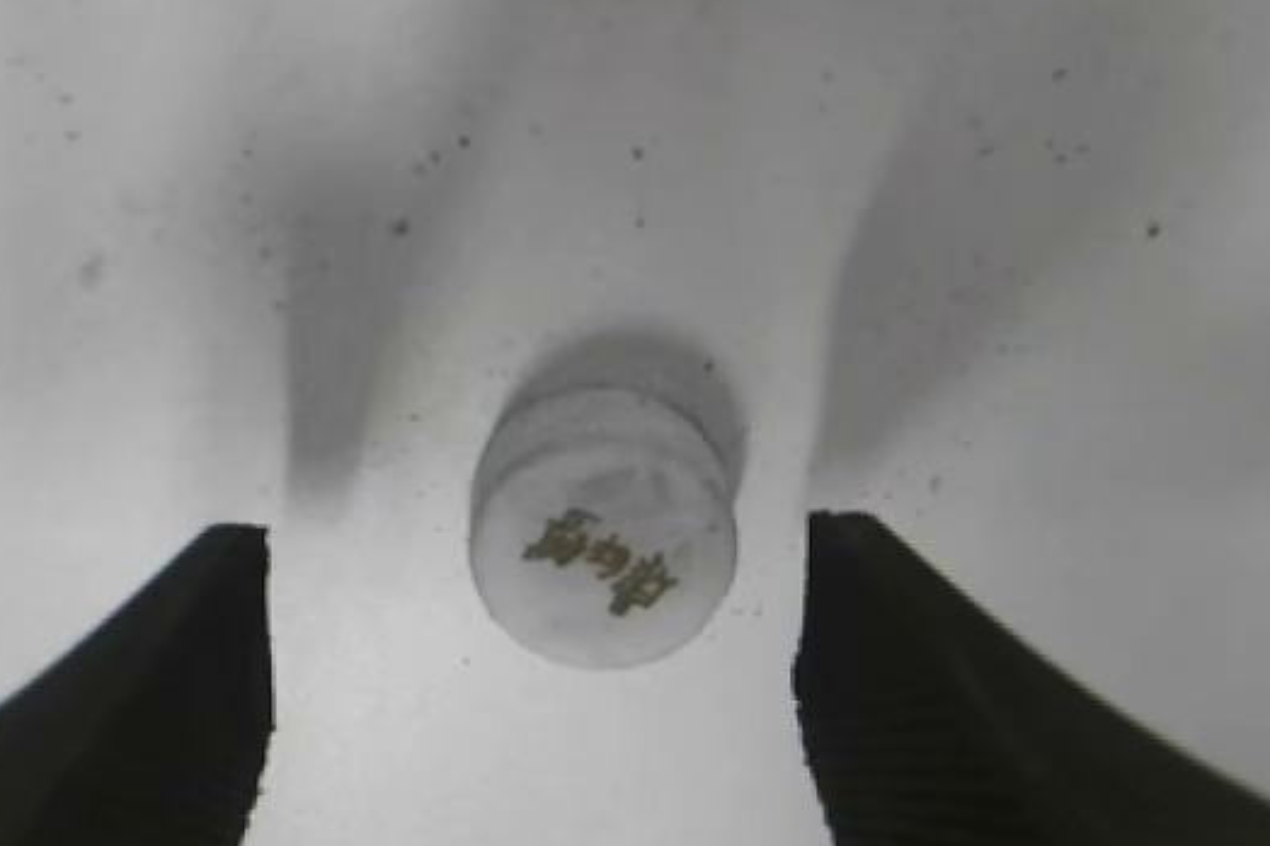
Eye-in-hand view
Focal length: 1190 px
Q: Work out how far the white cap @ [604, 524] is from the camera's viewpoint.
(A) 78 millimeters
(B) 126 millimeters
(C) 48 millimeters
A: B
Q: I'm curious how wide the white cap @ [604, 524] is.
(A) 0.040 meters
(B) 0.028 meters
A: B
